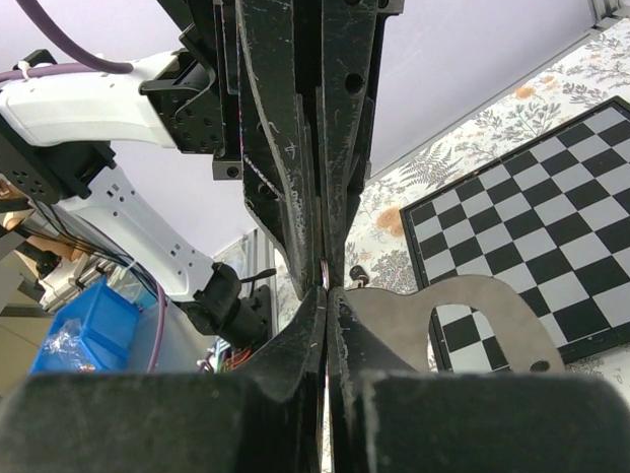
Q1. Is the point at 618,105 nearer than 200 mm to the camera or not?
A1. no

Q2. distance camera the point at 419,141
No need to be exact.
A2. 875 mm

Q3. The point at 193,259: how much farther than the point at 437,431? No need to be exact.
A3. 559 mm

